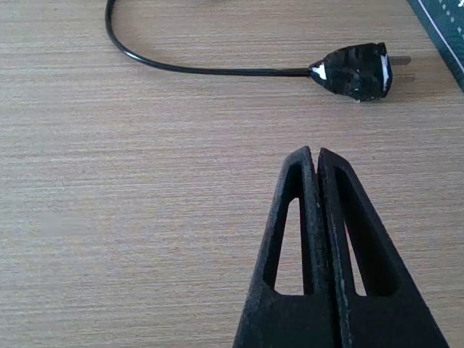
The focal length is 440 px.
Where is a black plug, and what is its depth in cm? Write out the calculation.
Position in the image: (353, 72)
Endpoints: (343, 94), (370, 43)
Size in the image = sqrt((370 - 343)**2 + (94 - 43)**2) = 58 px
Actual size ~ 3.5 cm
Depth = focal length * actual size / size in the image = 440 * 3.5 / 58 = 26.6 cm
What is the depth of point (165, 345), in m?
0.205
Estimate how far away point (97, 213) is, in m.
0.231
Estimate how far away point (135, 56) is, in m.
0.268
